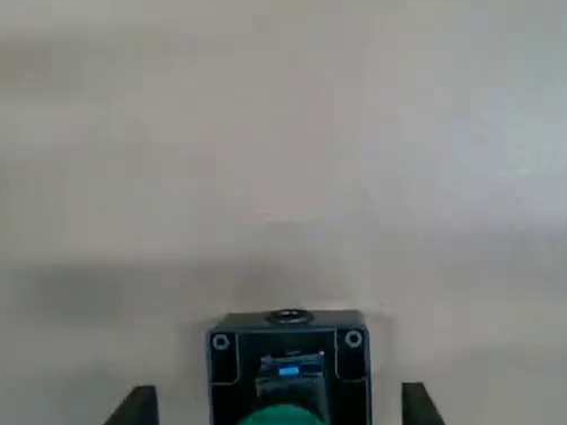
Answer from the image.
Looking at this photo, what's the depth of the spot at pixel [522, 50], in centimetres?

21.2cm

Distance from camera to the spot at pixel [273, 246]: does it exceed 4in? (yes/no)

yes

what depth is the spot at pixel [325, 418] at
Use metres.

0.183m

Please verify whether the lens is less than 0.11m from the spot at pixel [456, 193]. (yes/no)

no

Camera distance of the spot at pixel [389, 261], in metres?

0.218m

